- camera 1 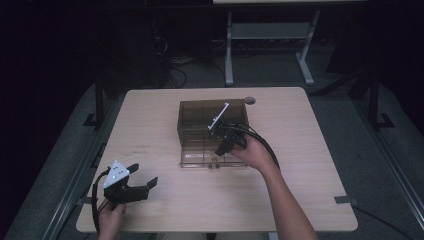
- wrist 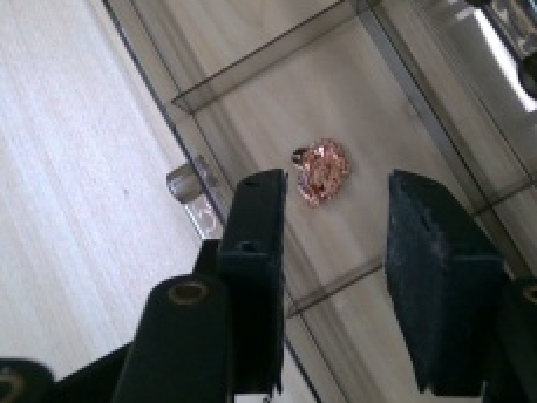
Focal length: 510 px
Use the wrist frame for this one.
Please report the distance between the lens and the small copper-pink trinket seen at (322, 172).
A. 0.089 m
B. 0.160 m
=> B.
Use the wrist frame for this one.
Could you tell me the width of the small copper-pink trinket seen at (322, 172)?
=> 0.017 m
